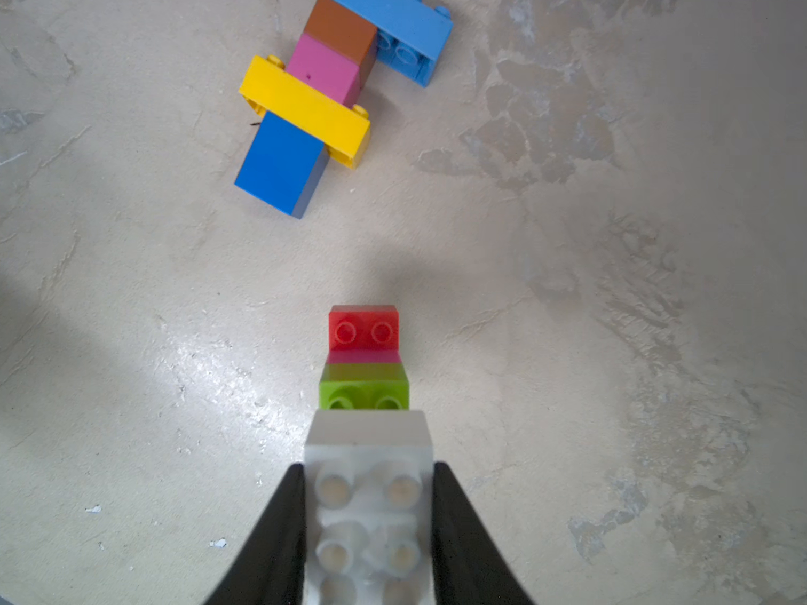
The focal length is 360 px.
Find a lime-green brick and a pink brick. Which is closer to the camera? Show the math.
Lime-green brick: at (356, 386), depth ≈ 13.6 cm
Pink brick: at (317, 66), depth ≈ 17.6 cm
Depths: 13.6 < 17.6
Closer to the camera: lime-green brick
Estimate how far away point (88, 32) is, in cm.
20.3
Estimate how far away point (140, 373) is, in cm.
22.1
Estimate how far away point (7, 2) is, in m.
0.201
